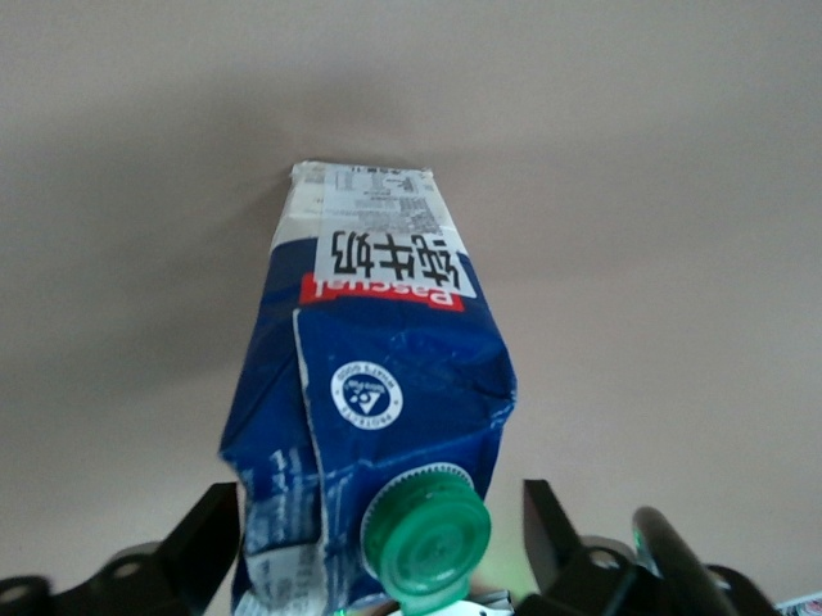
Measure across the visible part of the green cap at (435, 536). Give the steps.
Actual size ≈ 3.0 cm
Edge pixels: (376, 576), (483, 505)
Size in pixels = √((483 - 376)² + (576 - 505)²) = 128 px
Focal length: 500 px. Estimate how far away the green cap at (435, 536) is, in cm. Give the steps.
Distance = focal length · actual size / size in pixels = 500 · 3.0 / 128 = 11.7 cm
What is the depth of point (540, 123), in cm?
27.3
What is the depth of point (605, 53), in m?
0.26
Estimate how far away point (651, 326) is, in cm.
36.0
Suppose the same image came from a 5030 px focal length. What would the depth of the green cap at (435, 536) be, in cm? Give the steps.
Distance = focal length · actual size / size in pixels = 5030 · 3.0 / 128 = 117.9 cm
